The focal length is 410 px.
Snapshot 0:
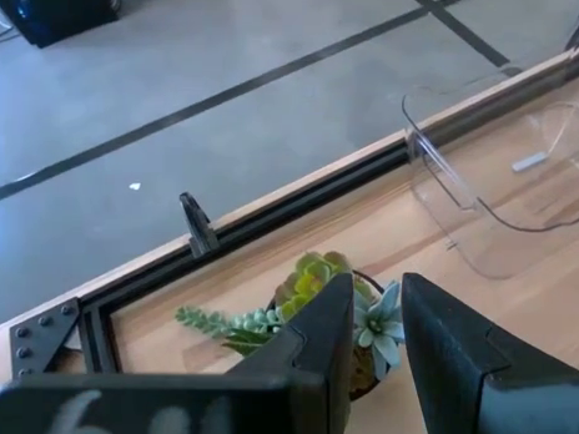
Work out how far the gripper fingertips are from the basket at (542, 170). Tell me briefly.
37.6 centimeters from the fingertips.
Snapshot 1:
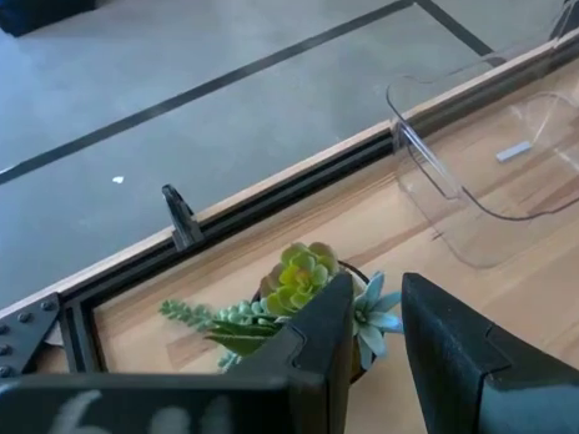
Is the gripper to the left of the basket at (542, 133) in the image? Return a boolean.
True
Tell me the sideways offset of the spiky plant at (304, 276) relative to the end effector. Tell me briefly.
Around 3.9 centimeters to the left.
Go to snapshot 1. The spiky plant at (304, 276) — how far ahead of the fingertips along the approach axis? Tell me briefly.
16.3 centimeters or so.
